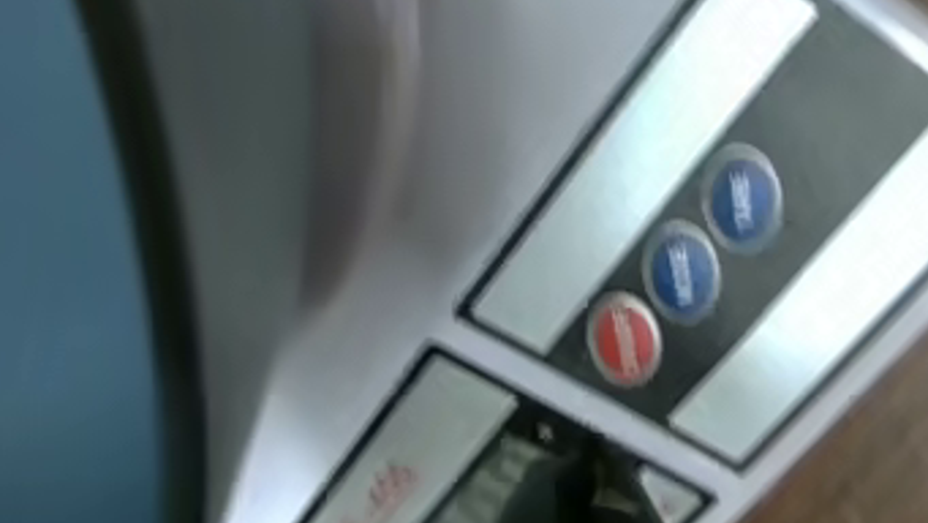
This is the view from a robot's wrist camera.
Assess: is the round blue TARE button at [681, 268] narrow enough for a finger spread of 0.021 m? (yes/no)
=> yes
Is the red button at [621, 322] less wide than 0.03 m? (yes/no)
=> yes
